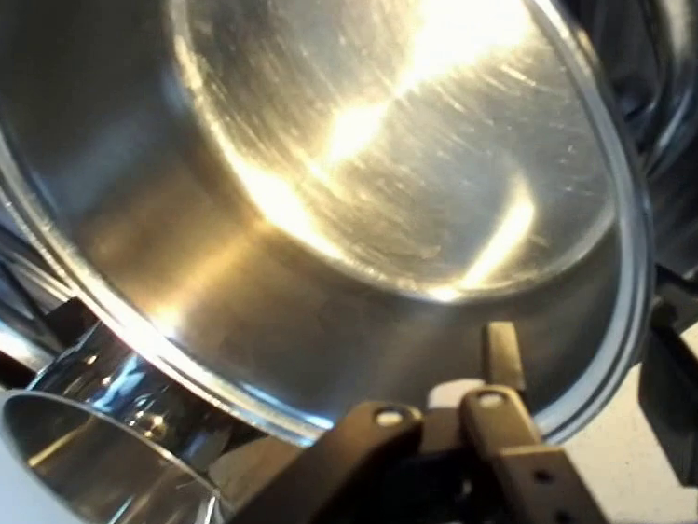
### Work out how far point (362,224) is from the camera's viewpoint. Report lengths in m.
approx. 0.251 meters

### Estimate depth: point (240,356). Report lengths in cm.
approx. 26.2 centimeters

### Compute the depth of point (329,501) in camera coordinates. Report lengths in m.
approx. 0.097 meters

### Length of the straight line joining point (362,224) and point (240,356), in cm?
approx. 6.7 centimeters

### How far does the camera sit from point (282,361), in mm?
approx. 261 millimeters

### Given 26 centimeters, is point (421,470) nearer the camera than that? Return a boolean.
true

